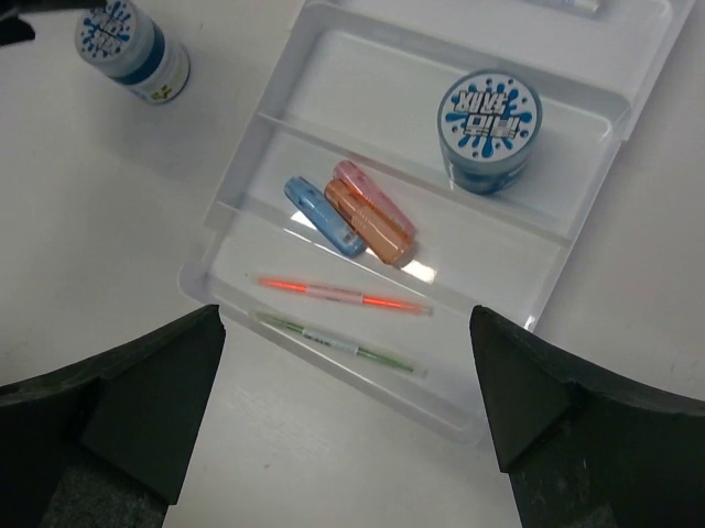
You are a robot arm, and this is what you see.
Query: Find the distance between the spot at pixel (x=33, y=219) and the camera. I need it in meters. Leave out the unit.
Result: 0.441
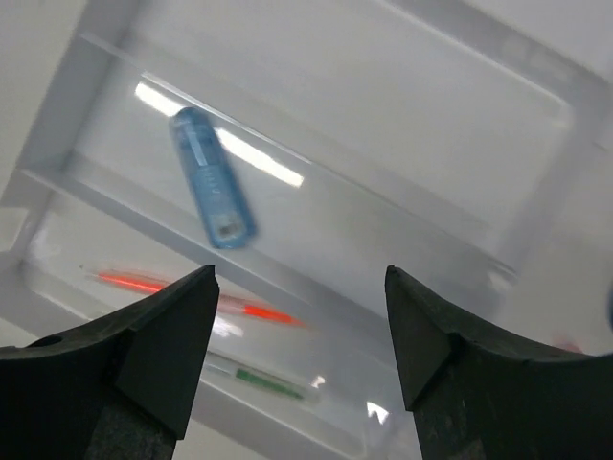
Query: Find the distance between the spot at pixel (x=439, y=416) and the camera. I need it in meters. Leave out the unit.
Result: 0.084
